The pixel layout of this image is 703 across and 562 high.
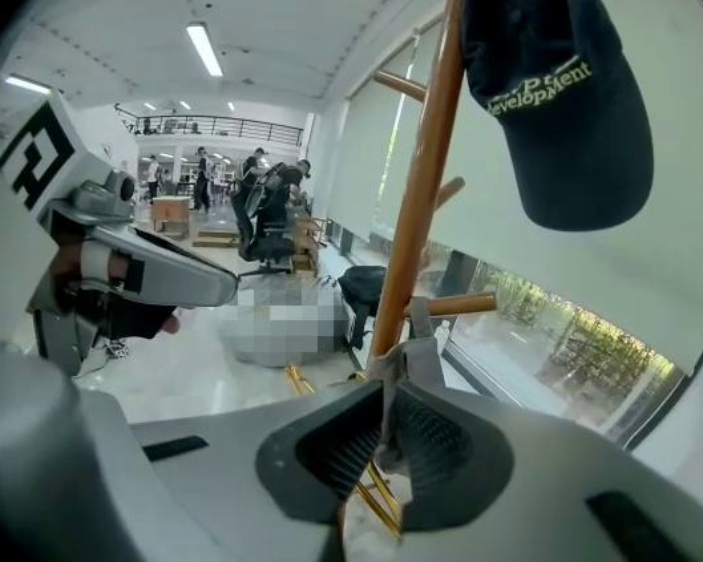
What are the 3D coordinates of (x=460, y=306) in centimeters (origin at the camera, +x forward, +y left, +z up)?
(15.6, -9.3, -2.2)

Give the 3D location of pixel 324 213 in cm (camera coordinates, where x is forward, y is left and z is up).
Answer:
(305.7, 42.6, 104.9)

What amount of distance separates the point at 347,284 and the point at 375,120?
162.5cm

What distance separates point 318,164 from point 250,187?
1.939 metres

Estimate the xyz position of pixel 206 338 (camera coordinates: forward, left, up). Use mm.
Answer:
(1274, 1035, -394)

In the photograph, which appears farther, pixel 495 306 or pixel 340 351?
pixel 340 351

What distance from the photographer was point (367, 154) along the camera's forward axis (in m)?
1.737

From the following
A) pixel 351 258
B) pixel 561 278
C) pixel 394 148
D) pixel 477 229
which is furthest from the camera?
pixel 351 258

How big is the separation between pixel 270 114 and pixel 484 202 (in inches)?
248.11

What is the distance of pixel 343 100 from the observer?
8.515 ft

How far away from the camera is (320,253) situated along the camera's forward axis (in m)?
2.597

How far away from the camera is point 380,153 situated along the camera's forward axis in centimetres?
148.2

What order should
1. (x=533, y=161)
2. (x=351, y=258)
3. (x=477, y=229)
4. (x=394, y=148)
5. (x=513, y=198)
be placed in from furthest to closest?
(x=351, y=258)
(x=394, y=148)
(x=477, y=229)
(x=513, y=198)
(x=533, y=161)

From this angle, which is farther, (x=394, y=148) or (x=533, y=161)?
(x=394, y=148)

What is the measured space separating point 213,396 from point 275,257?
1.689 m

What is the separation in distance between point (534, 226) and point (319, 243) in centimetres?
267.6

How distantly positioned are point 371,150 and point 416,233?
187.3 centimetres

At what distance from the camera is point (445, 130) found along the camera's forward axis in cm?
13.6

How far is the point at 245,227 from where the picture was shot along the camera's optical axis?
78.06 inches

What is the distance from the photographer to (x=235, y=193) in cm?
174.5

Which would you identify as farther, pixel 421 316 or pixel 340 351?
pixel 340 351

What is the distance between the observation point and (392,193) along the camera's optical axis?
1289 mm

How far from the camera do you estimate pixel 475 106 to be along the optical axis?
62.2 cm
